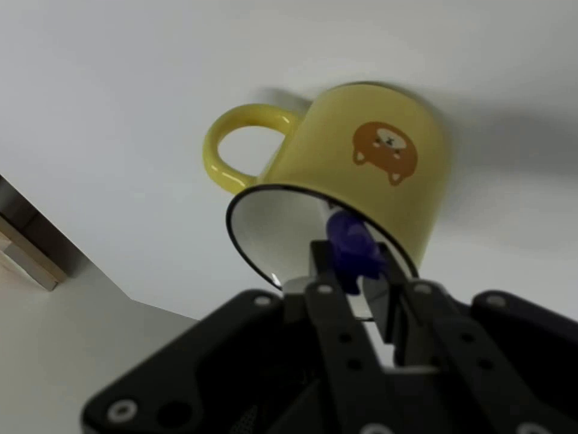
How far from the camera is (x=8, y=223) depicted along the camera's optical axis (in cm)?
116.1

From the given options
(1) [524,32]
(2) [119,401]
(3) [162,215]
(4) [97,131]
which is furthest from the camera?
(3) [162,215]

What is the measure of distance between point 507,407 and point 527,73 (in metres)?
0.16

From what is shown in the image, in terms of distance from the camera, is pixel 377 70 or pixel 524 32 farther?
pixel 377 70

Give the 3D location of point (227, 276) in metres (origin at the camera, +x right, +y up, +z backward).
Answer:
(-0.071, -0.068, -0.506)

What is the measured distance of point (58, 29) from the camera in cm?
30.1

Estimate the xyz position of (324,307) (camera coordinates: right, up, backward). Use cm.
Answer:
(1.0, -2.4, -11.9)

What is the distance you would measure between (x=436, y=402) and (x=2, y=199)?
1823 mm

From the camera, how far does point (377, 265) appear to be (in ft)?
0.49

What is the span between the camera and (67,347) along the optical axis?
3.802 feet

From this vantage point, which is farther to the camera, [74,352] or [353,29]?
[74,352]

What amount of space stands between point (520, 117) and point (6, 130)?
1.615ft

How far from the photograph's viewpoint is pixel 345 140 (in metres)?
0.19

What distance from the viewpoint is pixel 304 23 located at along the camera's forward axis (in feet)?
0.71

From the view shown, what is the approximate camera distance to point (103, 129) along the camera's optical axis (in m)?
0.38

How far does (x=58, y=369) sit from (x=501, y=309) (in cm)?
125.7

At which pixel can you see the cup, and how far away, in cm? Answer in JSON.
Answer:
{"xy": [384, 114], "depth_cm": 20.5}

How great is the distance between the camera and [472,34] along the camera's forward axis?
0.614 feet
